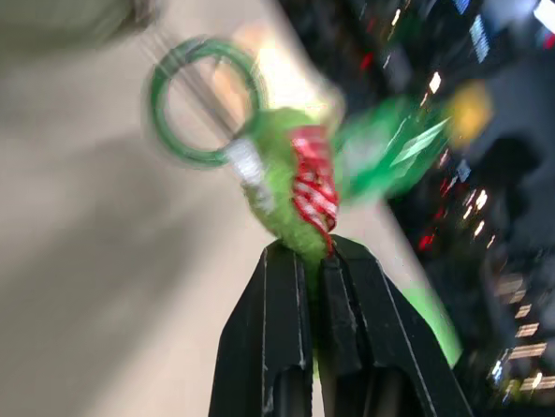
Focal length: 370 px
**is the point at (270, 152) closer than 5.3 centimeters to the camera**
no

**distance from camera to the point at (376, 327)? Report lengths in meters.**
0.062 meters

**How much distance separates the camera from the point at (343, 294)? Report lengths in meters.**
0.069 meters

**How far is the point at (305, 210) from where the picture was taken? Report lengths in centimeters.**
7.9 centimeters

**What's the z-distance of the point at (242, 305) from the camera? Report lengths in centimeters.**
6.7 centimeters

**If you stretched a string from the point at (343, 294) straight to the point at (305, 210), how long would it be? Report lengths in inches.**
0.8 inches

